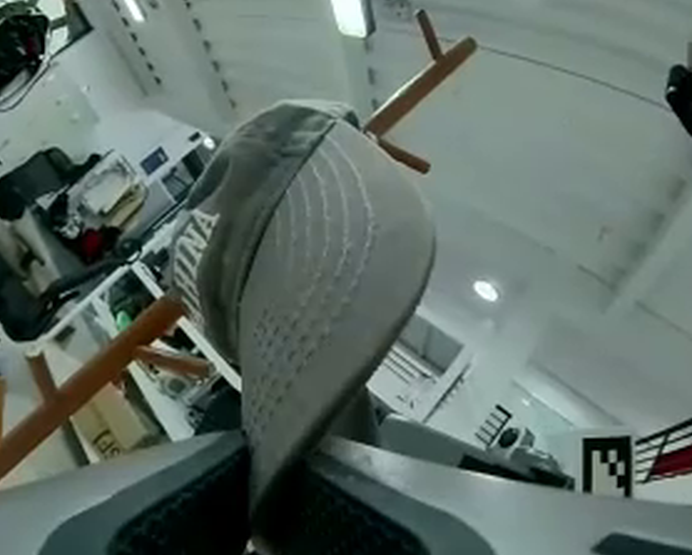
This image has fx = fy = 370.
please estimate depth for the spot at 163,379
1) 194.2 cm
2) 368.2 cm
1

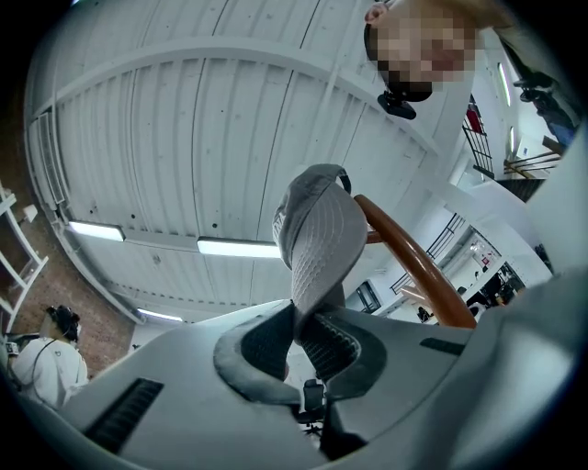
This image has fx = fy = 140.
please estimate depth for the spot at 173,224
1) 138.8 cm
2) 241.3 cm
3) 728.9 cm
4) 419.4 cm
1

